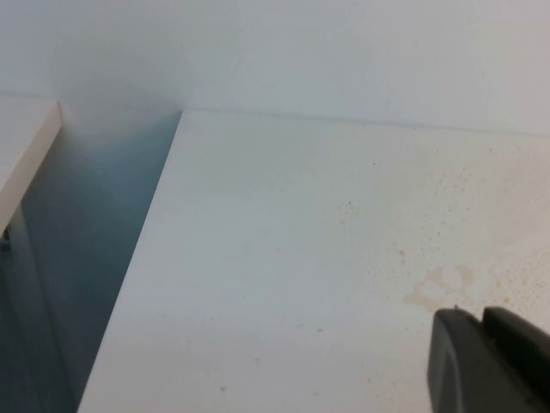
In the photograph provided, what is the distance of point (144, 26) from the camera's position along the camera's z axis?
55.5 cm

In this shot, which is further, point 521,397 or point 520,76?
point 520,76

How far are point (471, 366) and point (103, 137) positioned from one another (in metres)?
0.594

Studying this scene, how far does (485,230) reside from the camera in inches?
18.27

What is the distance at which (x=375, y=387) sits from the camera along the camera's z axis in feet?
1.056

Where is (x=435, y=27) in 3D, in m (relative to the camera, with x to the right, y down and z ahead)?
(0.165, -0.192, 0.549)

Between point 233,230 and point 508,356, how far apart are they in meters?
0.350

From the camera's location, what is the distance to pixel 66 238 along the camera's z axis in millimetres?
705

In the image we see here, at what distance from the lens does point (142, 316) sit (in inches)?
13.99

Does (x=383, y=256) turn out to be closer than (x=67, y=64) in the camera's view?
Yes

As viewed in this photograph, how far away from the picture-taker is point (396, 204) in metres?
0.486

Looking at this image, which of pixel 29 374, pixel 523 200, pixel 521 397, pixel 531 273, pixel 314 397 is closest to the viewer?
pixel 521 397

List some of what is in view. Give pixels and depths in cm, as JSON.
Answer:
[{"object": "faint dried stain", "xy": [439, 282], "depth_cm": 40.4}]

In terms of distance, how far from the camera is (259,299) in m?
0.375

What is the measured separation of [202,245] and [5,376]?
560 mm

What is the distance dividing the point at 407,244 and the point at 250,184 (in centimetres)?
15.4

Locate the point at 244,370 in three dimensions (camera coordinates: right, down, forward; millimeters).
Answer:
(-20, 99, 326)

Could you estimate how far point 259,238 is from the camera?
16.95 inches
